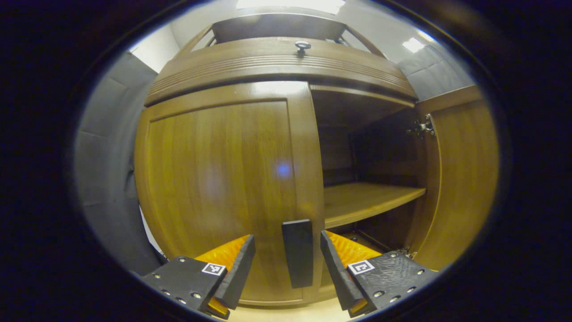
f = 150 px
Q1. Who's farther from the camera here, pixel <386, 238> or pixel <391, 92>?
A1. The more distant is pixel <386, 238>.

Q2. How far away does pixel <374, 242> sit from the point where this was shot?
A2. 14.0 inches from the camera.

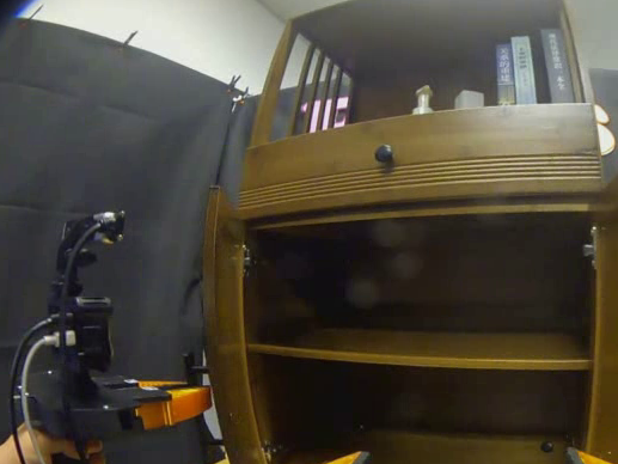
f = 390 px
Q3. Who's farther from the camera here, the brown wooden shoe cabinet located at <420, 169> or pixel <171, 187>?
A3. The more distant is pixel <171, 187>.

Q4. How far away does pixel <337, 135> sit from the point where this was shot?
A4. 22.8 inches from the camera.

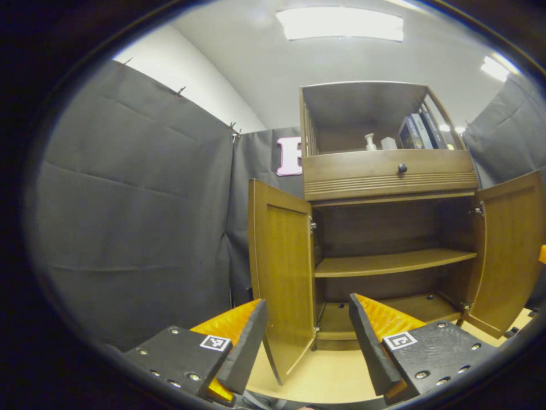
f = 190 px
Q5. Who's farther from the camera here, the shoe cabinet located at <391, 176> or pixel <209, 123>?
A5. The more distant is pixel <209, 123>.

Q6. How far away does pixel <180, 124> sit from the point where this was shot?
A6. 40.0 inches from the camera.

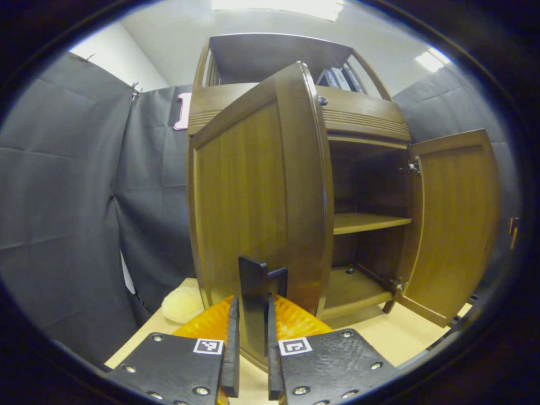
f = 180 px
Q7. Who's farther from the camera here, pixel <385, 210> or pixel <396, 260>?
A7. The more distant is pixel <385, 210>.

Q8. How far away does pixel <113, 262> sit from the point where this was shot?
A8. 24.6 inches from the camera.

